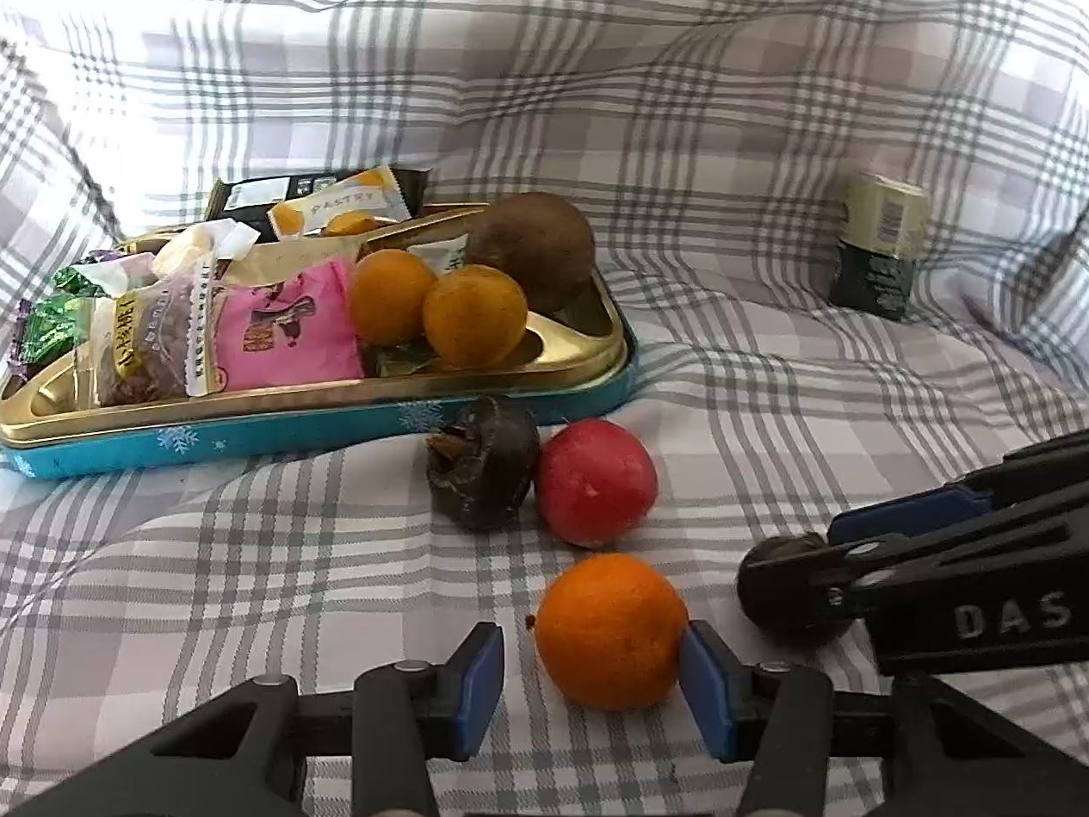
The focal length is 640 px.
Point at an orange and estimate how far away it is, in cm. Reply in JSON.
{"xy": [610, 630], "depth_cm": 15.3}
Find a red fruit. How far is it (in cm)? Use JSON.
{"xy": [596, 484], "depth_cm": 20.5}
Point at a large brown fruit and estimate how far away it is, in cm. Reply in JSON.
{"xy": [533, 238], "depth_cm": 26.6}
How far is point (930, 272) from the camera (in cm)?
40.5
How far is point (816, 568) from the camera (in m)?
0.146
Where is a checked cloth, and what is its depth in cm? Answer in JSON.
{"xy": [152, 581], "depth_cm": 18.0}
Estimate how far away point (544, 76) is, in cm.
32.0
